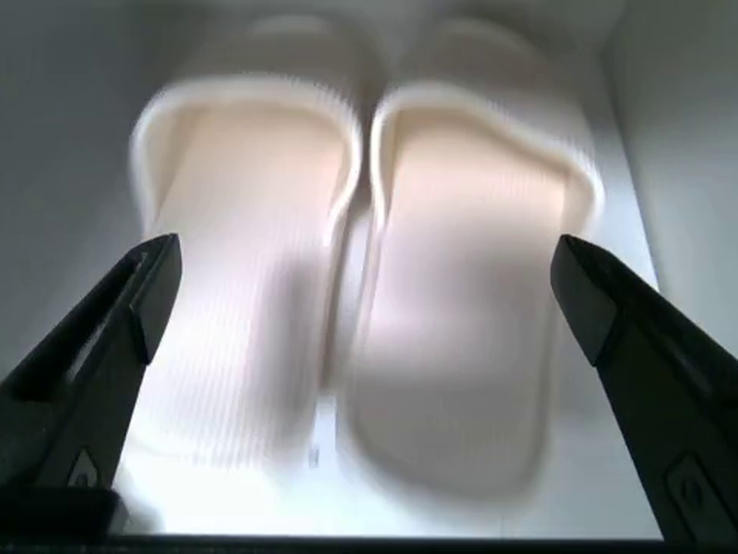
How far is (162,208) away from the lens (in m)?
0.194

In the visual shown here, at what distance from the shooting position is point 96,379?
3.01 inches

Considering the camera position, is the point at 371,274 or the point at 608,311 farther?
the point at 371,274

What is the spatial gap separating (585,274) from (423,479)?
85 mm

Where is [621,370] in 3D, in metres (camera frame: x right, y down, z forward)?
(0.048, 0.018, 0.098)

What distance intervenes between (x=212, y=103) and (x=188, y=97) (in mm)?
10

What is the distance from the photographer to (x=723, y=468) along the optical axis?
73mm

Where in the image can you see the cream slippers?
(245, 263)

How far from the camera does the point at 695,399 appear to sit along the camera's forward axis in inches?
3.07

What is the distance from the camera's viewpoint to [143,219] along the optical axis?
0.196m

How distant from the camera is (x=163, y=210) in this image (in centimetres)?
19.3

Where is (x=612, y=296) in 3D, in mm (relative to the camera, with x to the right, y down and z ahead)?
(47, 4, 100)

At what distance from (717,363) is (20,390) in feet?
0.351

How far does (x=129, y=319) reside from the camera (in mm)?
91

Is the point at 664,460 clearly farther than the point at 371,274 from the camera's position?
No

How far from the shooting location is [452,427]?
165 mm

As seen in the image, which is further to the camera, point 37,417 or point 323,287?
point 323,287

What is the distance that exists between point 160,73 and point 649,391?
25.5 centimetres
